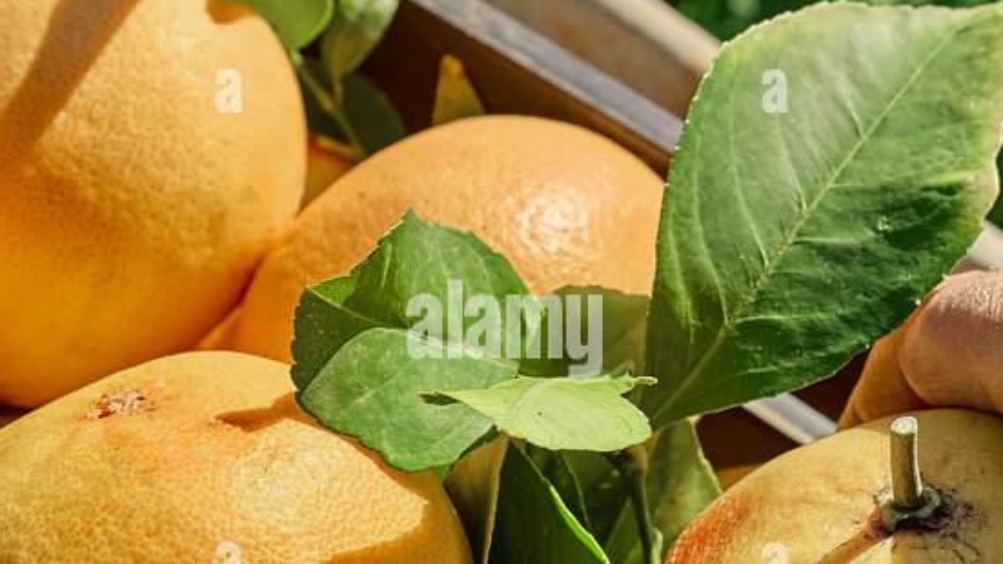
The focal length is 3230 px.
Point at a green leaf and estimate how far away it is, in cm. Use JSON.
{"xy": [820, 195], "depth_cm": 55.9}
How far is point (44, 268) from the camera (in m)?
0.606
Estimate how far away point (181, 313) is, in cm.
62.6
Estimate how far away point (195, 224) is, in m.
0.614
